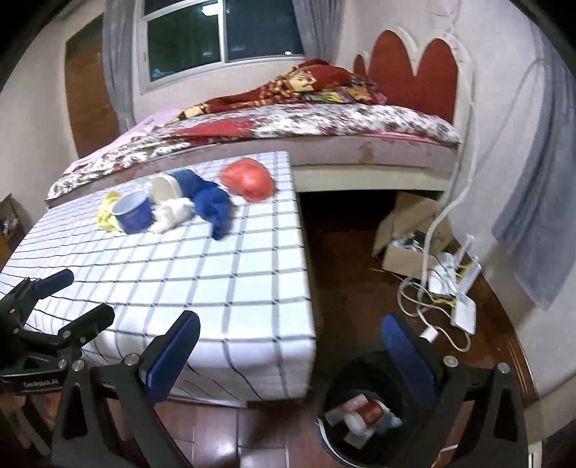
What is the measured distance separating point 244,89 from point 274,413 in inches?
88.55

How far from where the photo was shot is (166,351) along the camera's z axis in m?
0.072

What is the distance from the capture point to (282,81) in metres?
1.355

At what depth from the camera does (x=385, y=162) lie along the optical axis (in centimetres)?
67.8

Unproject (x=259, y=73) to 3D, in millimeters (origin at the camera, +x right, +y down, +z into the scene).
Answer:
(-275, -1593, 1544)

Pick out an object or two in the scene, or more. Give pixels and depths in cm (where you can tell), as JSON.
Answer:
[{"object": "low table", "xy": [202, 273], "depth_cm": 24.1}, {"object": "bed", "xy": [324, 122], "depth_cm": 60.1}, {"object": "dark round bin", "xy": [364, 406]}, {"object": "dark window", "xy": [223, 32]}]

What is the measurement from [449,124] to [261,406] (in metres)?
1.152

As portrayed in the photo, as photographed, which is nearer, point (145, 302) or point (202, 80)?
point (145, 302)

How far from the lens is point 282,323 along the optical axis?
18.6cm

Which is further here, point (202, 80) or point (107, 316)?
point (202, 80)

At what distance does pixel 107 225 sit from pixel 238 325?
37.4 centimetres

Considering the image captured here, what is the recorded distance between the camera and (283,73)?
1.422 metres

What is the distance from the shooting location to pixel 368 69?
118.5cm

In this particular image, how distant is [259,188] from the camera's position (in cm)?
34.5

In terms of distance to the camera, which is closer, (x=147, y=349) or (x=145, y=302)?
(x=147, y=349)

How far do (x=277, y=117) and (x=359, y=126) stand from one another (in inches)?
10.42

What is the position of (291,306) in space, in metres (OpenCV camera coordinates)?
(0.002, 0.054, 0.199)

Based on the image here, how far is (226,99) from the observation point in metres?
1.326
